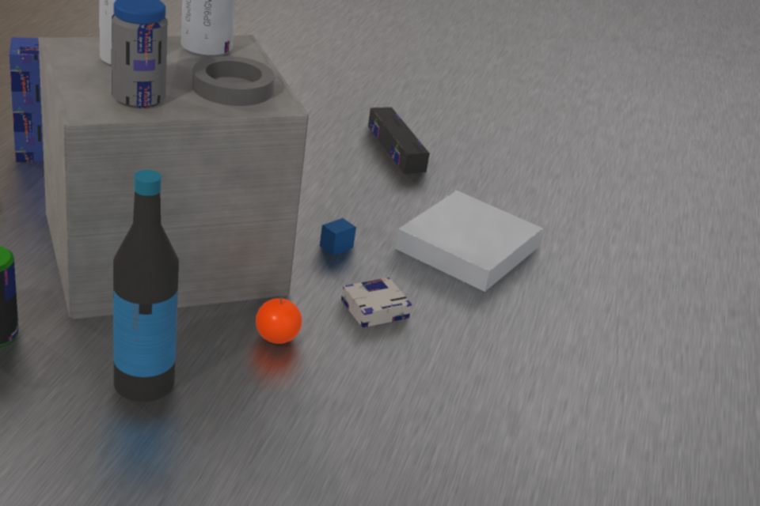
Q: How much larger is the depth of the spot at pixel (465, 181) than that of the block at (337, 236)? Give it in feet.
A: 0.9 feet
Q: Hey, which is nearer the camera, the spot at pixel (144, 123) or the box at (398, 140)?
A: the spot at pixel (144, 123)
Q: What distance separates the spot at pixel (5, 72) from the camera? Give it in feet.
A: 6.7 feet
